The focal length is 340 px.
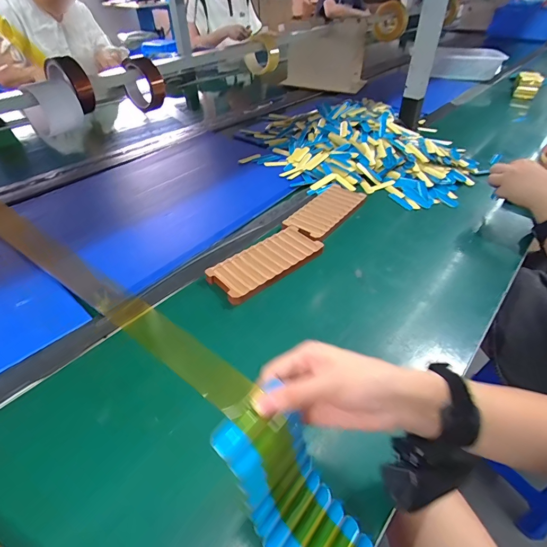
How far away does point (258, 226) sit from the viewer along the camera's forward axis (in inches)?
23.88

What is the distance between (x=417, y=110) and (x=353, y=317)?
680mm

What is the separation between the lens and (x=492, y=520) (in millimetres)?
901

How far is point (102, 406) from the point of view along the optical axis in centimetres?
35.7

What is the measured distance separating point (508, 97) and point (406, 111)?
20.72 inches

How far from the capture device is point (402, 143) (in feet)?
2.492

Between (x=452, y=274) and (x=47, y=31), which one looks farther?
(x=47, y=31)

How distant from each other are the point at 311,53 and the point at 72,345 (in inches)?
48.38

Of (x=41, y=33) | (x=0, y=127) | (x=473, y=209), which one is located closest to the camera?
(x=473, y=209)

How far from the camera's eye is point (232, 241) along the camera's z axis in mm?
568

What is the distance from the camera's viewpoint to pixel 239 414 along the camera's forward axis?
22.1cm

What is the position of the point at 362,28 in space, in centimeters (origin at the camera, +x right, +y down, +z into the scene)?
(30.0, -82.3, 114.9)

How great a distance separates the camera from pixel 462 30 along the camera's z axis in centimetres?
166.1

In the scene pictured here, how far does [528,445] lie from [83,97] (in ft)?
2.585

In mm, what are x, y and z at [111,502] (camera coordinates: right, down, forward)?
(-141, 199, 297)

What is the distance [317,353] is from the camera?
0.258m

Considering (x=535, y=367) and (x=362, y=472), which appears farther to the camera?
(x=535, y=367)

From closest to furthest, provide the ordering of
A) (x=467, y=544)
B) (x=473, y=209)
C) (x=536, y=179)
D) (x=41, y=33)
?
1. (x=467, y=544)
2. (x=536, y=179)
3. (x=473, y=209)
4. (x=41, y=33)

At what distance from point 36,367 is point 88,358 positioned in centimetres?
5.5

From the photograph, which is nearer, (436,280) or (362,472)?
(362,472)

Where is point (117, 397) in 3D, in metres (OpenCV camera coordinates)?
(-0.166, 0.132, 0.364)

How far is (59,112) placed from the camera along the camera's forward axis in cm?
59.6

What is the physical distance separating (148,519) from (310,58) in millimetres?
1366
